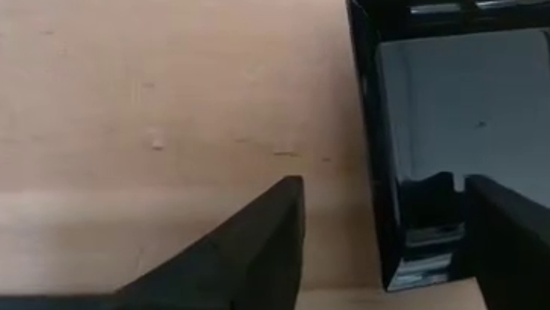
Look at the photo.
1. How far off is the point at (444,46) from whoever took this picture in millimetres? Tell me briefly.
106mm or so.
2. How far off is the point at (157,87) from whoever took this picture in millimetres? Tell me briefly.
115mm or so.
3. How far off is the point at (170,242) from whoever took this picture in millimetres? Tell me briefly.
115mm or so.
4. How far off is the point at (277,211) from whoever took this picture in millimetres? Tell me briefly.
86mm or so.
5. How far off is the point at (260,225) from whoever took this picture in millimetres? Tell me briefly.
81mm or so.
